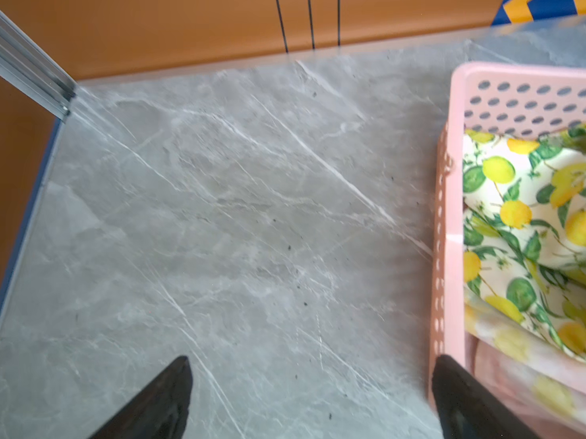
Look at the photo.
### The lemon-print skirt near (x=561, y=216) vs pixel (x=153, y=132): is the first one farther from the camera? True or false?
False

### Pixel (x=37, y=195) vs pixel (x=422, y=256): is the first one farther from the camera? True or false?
True

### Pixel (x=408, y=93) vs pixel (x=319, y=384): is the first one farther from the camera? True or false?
True

